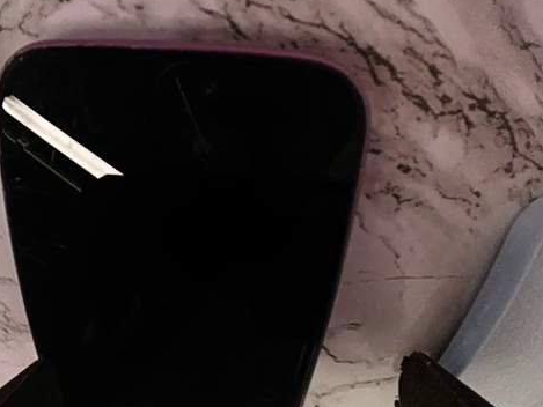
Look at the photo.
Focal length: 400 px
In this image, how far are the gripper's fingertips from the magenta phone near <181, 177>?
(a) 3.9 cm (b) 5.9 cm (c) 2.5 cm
(b) 5.9 cm

